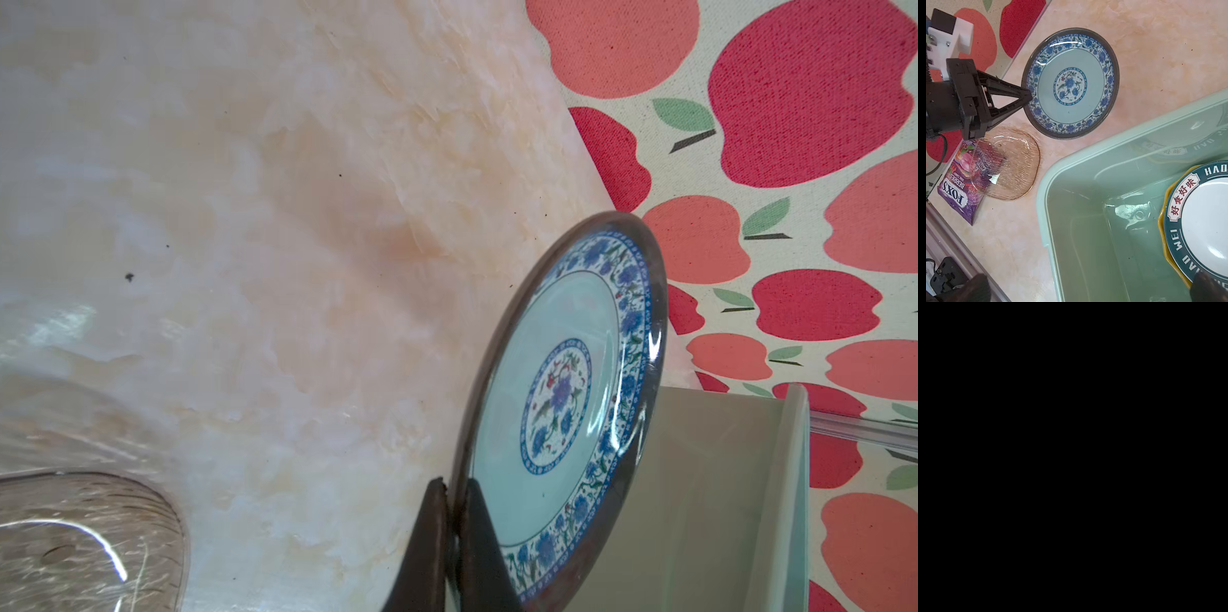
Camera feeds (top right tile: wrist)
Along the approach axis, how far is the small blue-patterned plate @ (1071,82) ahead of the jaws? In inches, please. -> Estimated 10.7 inches.
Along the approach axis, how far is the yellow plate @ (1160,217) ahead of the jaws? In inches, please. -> Estimated 8.0 inches.
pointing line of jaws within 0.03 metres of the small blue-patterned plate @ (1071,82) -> no
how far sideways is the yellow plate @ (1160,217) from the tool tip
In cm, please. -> Something like 11.7 centimetres to the right.
